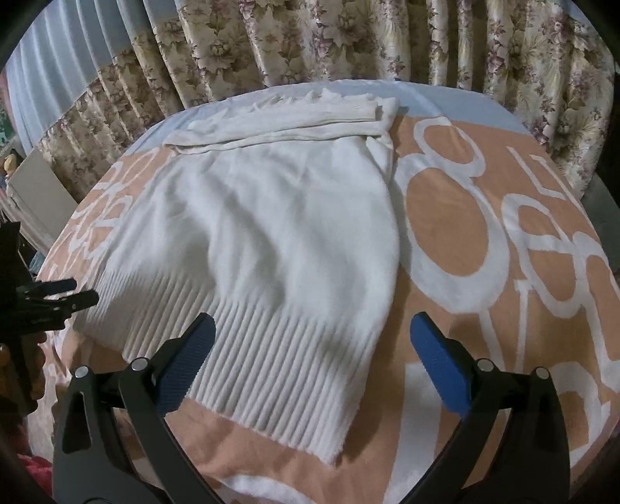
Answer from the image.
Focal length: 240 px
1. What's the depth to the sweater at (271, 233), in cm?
20.2 cm
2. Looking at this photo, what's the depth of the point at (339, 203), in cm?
20.6 cm
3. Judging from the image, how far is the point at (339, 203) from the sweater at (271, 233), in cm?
6.4 cm
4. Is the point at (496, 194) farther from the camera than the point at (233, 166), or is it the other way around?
the point at (233, 166)
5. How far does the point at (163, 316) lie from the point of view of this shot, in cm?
16.7 cm
